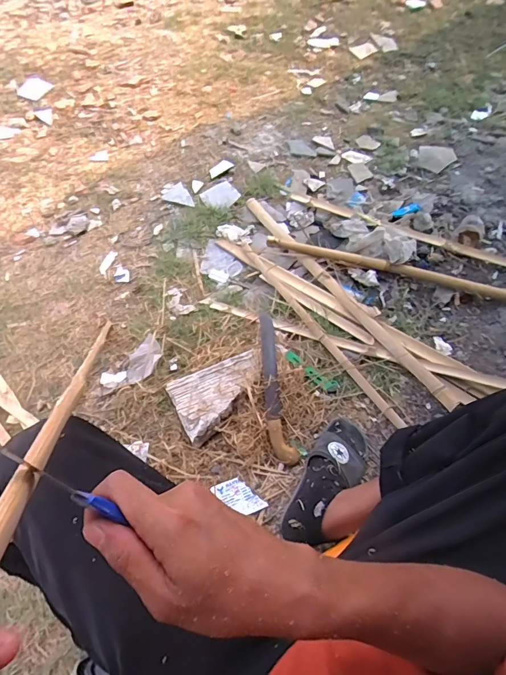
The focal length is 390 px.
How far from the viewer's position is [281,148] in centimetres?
137.8

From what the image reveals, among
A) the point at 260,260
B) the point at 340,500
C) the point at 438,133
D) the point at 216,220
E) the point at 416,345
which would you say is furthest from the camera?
the point at 438,133

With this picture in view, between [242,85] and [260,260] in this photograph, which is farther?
[242,85]

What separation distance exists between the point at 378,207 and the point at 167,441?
3.077 feet

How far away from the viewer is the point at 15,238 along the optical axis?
1177 millimetres

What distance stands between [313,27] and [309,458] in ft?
6.921

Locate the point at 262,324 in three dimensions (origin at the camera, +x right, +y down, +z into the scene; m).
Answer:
(0.022, -0.030, 0.876)

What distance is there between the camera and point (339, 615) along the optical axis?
0.754 ft

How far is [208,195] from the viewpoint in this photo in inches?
48.52

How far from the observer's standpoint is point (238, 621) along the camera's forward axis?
8.33 inches

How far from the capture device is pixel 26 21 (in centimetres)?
189.7

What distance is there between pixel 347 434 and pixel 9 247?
1.087 metres

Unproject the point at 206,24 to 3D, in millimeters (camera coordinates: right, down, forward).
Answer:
(-232, -1566, 1950)

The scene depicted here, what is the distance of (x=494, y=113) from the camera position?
158.1 cm

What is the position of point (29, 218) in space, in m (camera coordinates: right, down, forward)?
(-0.703, -0.375, 1.227)

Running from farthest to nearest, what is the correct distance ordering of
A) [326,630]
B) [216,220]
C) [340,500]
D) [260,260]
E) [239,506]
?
1. [216,220]
2. [260,260]
3. [239,506]
4. [340,500]
5. [326,630]

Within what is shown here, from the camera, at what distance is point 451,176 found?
1.346m

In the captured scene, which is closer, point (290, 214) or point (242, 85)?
point (290, 214)

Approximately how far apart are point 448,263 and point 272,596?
105.0 centimetres

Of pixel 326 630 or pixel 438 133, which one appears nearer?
pixel 326 630

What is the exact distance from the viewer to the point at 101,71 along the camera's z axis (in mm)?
1618

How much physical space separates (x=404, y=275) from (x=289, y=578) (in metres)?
0.930

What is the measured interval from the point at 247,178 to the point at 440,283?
68.2 cm
